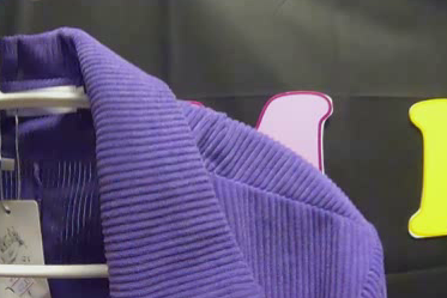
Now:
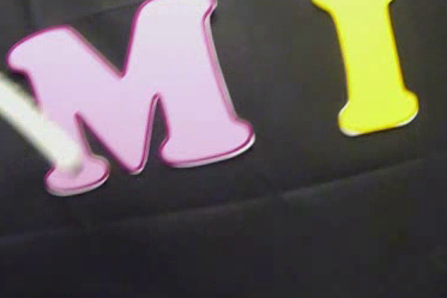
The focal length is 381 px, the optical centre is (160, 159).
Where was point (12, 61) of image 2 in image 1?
hidden
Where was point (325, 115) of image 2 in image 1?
[398, 219]
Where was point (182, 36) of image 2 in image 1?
[299, 136]
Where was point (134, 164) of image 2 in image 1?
hidden
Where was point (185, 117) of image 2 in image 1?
hidden
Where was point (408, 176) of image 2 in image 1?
out of view
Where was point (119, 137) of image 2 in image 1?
hidden
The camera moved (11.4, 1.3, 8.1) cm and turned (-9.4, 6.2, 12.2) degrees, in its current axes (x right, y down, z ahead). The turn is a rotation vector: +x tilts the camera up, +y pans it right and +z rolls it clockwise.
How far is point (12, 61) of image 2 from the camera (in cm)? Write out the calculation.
Same point in image 1: hidden, so can't triangulate
Estimated depth ≈ 58.0 cm
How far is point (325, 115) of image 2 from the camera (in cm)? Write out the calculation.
Same point in image 1: (398, 219)
Lens distortion: too large to triangulate
Estimated depth ≈ 56.6 cm
